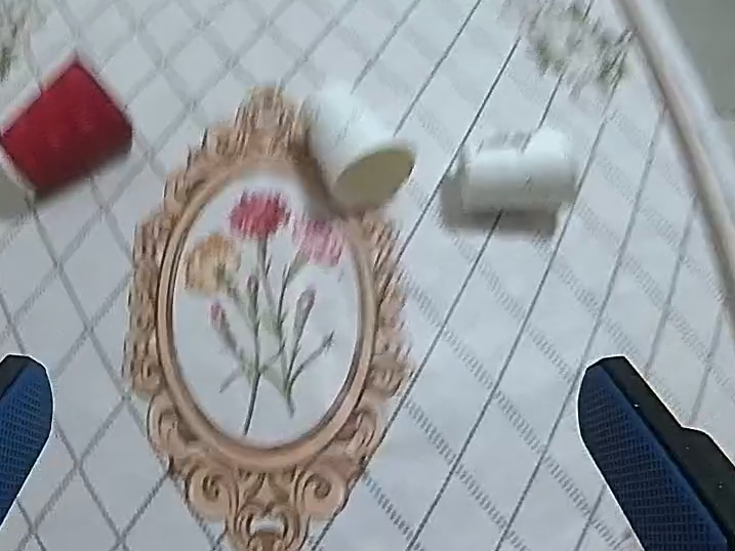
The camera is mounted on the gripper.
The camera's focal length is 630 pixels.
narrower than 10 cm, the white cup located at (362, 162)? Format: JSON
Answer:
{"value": true}
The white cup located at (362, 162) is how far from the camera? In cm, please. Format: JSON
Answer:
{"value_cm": 47.7}
